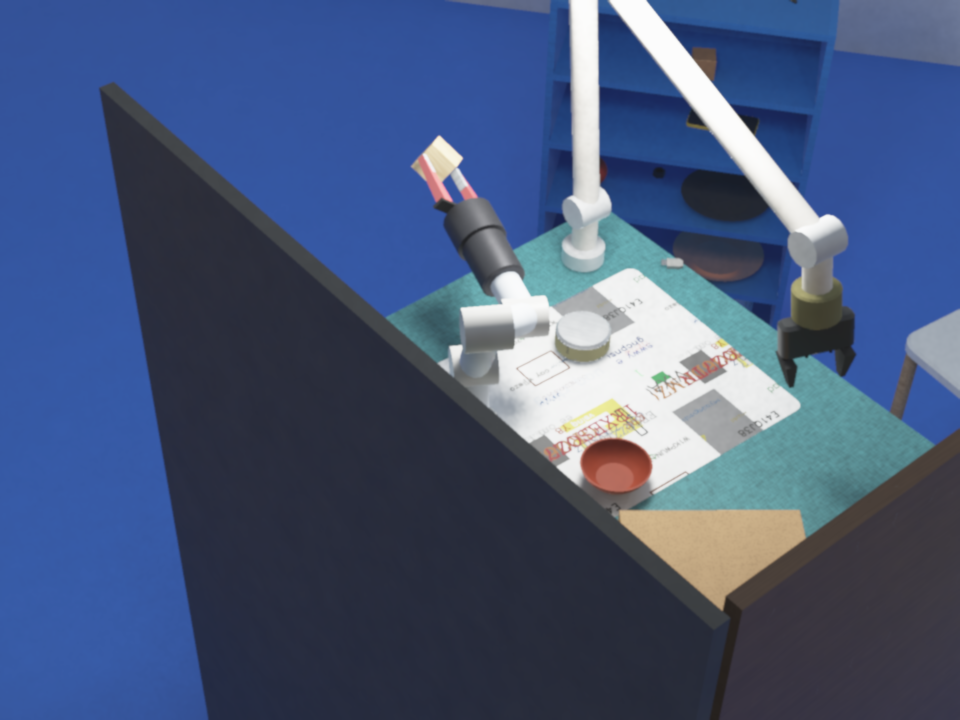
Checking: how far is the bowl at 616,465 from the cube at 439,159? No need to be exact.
2 feet
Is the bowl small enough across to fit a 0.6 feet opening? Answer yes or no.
yes
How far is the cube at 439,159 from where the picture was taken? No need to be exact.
8 feet
